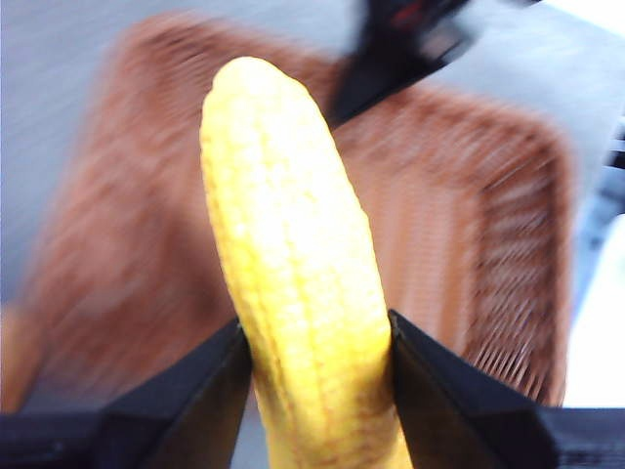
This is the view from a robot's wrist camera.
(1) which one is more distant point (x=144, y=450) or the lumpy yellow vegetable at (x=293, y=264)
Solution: lumpy yellow vegetable at (x=293, y=264)
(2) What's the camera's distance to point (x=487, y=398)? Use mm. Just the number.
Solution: 78
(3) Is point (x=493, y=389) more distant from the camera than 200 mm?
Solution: nope
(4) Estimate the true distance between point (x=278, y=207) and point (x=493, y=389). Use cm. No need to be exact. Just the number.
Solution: 5
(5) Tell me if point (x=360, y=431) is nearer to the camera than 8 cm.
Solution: nope
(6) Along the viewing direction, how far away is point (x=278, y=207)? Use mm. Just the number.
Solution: 96
